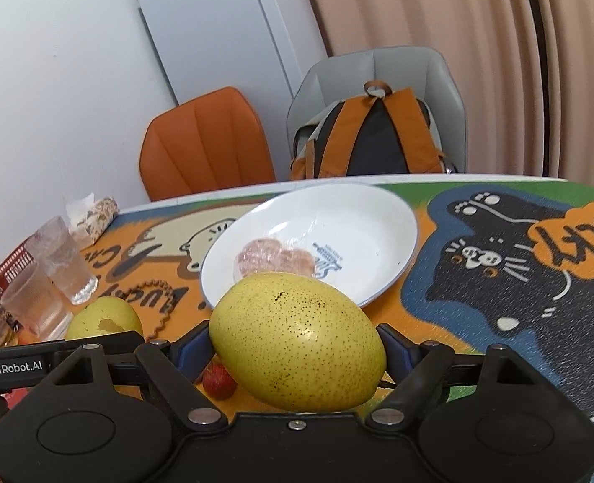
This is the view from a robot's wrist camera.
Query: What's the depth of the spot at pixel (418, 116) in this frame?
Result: 58.9 cm
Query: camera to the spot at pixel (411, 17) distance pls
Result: 102.5 cm
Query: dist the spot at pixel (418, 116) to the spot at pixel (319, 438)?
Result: 66.7 cm
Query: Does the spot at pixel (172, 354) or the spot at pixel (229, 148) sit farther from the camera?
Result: the spot at pixel (229, 148)
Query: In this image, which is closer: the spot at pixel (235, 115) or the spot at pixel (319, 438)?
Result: the spot at pixel (319, 438)
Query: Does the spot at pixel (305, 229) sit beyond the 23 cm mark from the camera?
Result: yes
